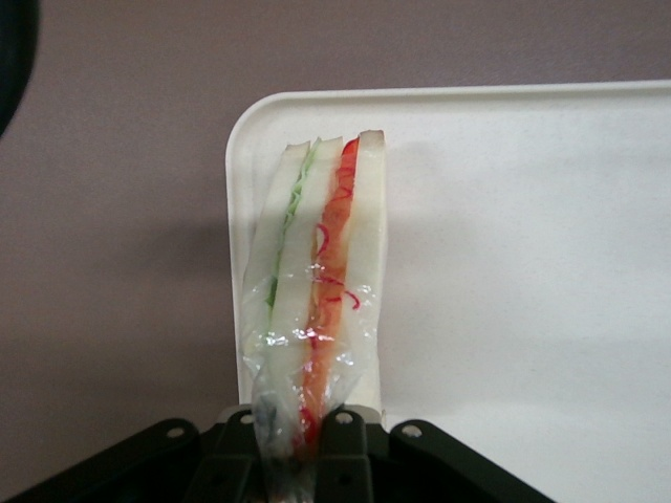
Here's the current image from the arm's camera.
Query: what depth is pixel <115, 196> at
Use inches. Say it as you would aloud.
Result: nine inches
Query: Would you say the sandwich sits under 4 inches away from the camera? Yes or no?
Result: no
